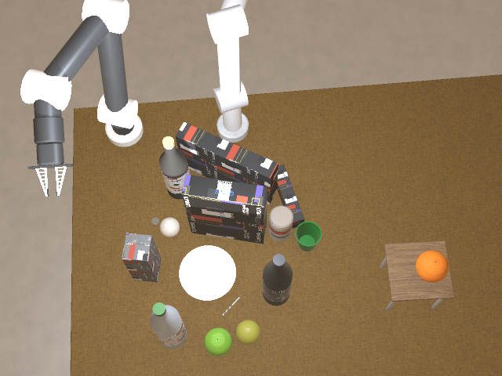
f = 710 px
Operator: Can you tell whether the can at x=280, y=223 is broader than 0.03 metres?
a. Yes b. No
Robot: a. Yes
